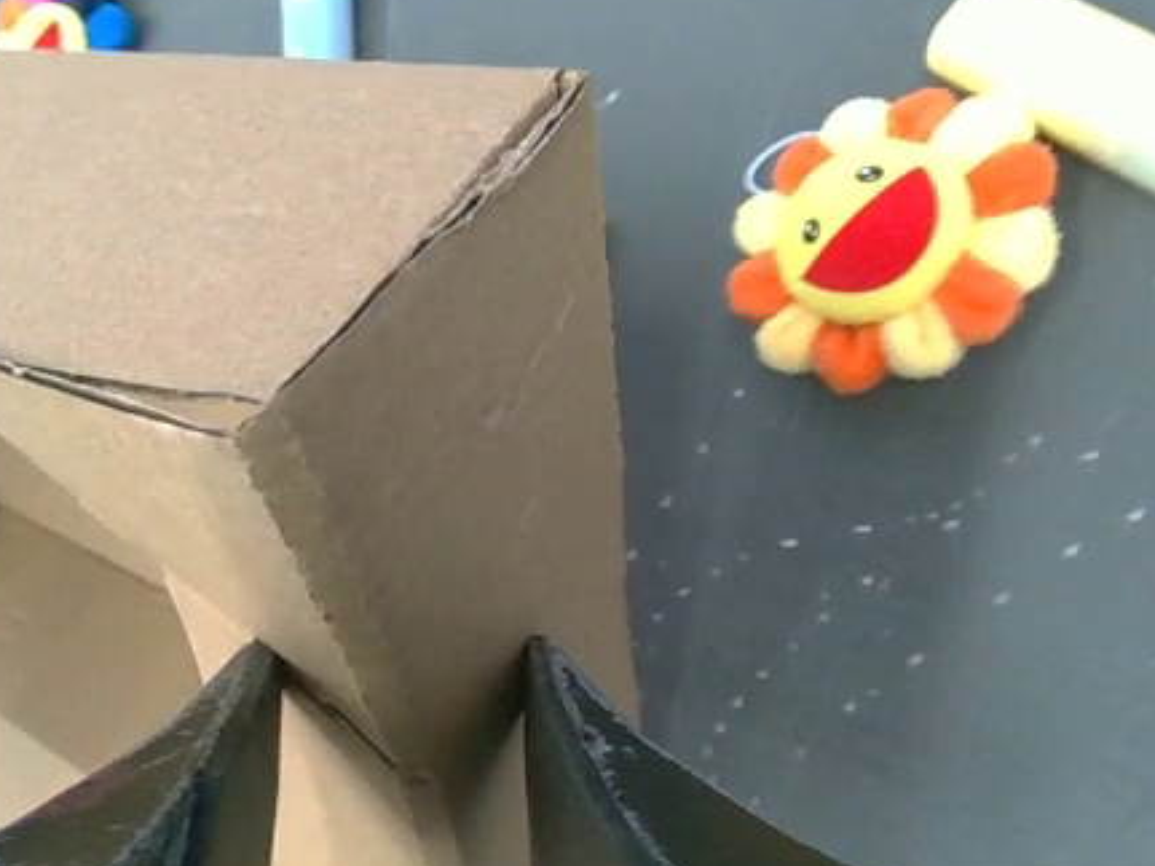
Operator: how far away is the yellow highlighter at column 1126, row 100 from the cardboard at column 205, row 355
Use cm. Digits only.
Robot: 19.3
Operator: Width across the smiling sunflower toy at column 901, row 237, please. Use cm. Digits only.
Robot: 6.3
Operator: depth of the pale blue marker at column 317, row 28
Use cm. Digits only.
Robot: 31.9
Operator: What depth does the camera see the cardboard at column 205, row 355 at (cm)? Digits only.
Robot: 10.2
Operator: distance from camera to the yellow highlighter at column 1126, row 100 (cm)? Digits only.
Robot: 19.8
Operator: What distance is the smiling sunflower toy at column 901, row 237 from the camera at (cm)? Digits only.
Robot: 21.3
